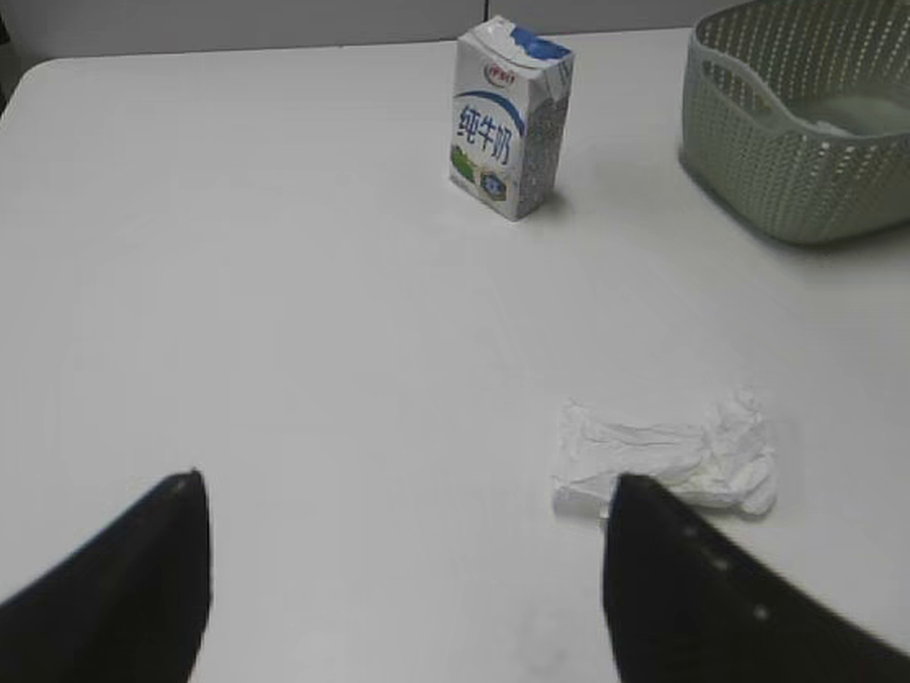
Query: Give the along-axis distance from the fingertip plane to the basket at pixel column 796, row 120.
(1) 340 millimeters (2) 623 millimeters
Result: (1)
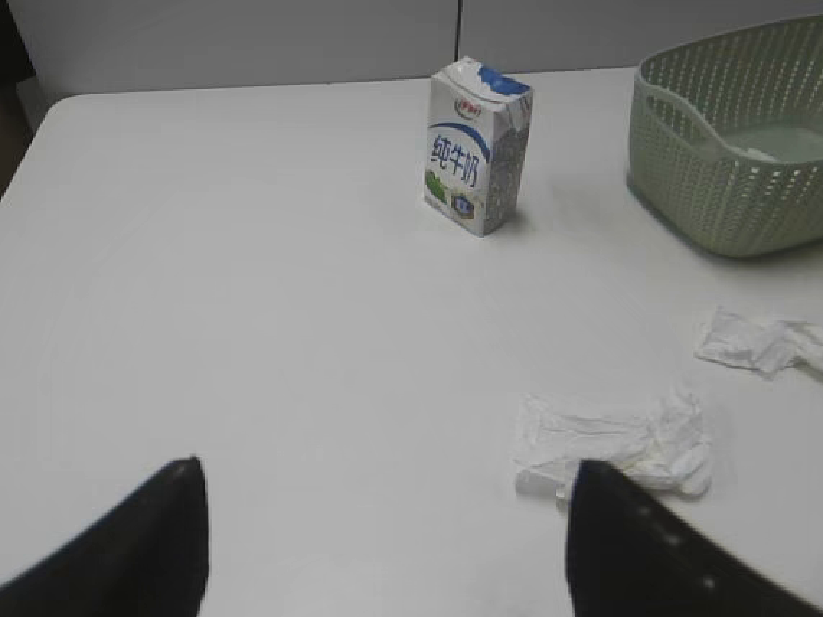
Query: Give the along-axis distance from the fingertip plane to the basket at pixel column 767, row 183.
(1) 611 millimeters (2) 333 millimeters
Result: (2)
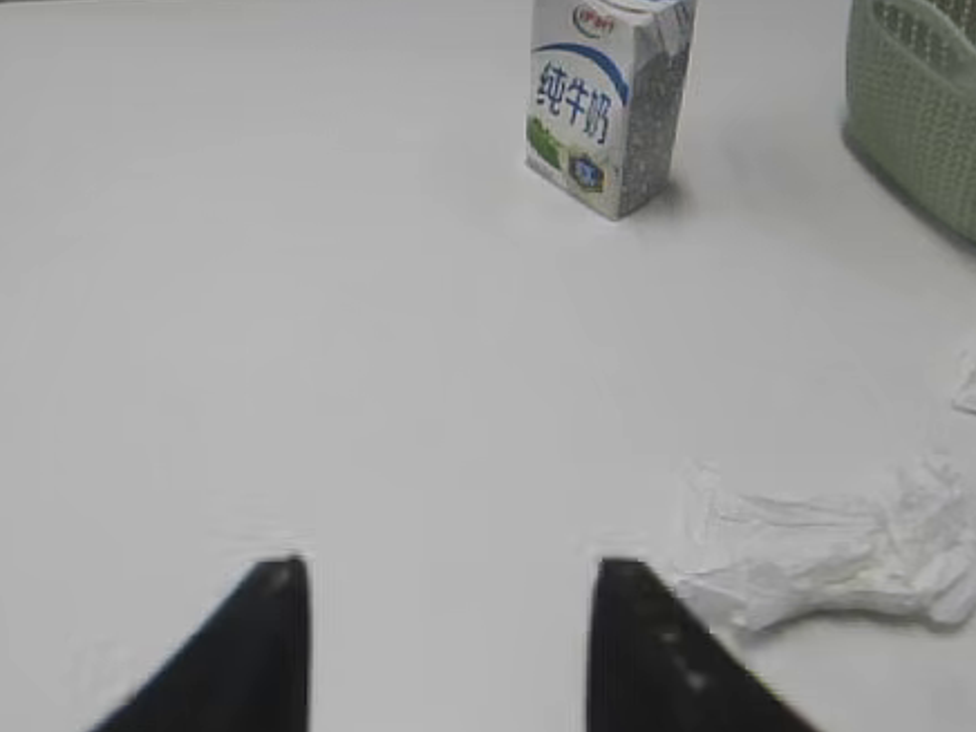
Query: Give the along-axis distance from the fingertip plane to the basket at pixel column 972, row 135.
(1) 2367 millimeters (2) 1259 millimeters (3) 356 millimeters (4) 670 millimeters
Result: (3)
